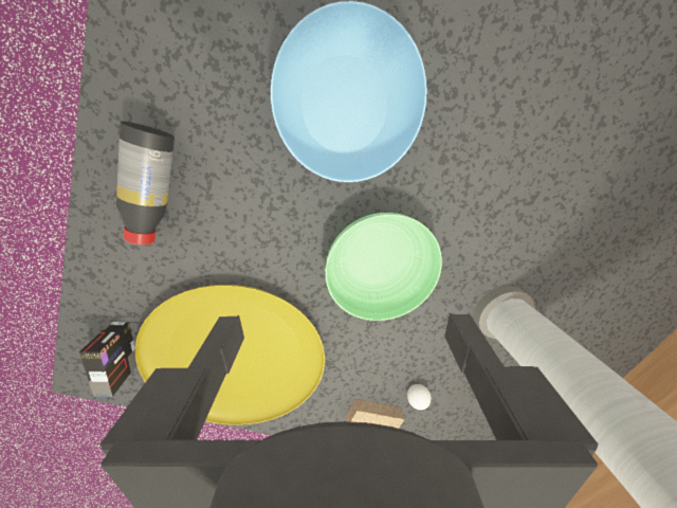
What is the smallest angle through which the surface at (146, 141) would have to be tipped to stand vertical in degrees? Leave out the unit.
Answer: 66
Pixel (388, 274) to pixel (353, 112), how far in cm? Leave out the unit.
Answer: 21.6
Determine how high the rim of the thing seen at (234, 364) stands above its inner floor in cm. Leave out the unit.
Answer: 1.8
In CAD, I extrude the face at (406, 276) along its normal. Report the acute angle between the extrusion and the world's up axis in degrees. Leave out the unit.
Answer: 37
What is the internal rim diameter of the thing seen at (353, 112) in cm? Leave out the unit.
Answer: 14.5
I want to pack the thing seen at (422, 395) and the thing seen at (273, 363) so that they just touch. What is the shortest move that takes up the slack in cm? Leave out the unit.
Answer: 16.2
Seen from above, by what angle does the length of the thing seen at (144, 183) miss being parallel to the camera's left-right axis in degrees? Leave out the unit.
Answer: 71
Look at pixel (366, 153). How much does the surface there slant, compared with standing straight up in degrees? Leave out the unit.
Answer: 49
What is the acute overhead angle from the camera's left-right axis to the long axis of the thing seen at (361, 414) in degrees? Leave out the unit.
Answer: 21
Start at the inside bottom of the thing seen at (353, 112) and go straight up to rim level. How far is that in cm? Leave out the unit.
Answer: 4.7
